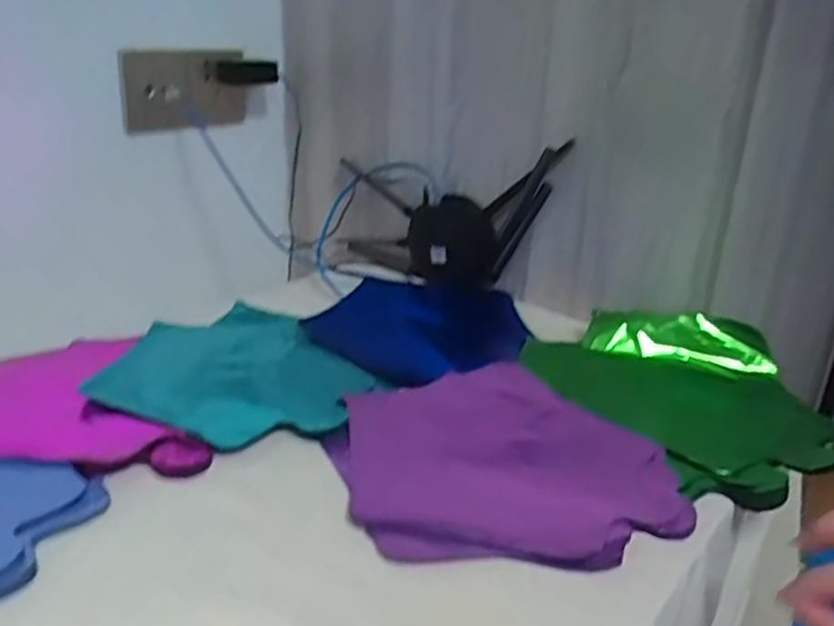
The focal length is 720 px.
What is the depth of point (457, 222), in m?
0.847
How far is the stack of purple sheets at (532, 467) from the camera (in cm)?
54.7
